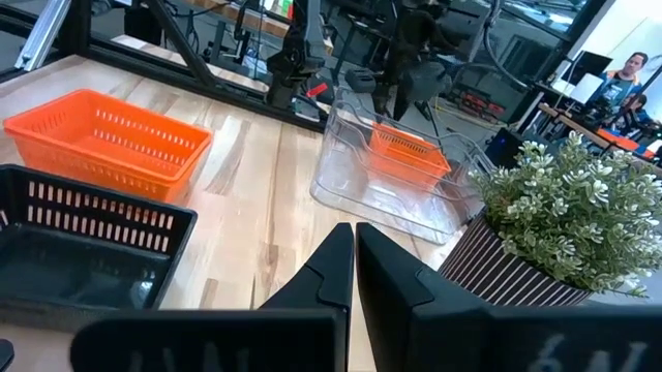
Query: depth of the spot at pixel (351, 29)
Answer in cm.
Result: Looks like 352.5 cm.
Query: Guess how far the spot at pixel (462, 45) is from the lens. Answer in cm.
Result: Somewhere near 47.6 cm.
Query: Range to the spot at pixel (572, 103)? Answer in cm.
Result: Estimated at 320.7 cm.
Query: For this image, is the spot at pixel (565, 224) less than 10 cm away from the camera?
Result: No.
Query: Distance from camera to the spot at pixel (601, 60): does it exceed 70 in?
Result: Yes.
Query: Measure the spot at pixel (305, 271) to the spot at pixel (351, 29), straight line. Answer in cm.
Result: Around 382.8 cm.
